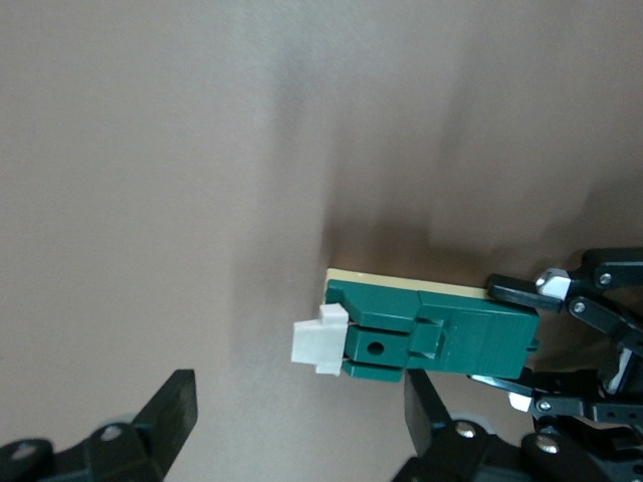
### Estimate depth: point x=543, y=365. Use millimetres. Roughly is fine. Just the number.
257

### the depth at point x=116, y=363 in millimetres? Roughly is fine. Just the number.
270

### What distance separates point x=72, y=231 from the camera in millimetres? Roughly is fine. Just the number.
242

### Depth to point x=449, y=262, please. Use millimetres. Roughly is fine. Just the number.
236

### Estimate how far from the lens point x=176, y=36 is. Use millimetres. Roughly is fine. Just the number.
205

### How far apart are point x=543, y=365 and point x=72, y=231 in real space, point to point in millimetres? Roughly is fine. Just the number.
316

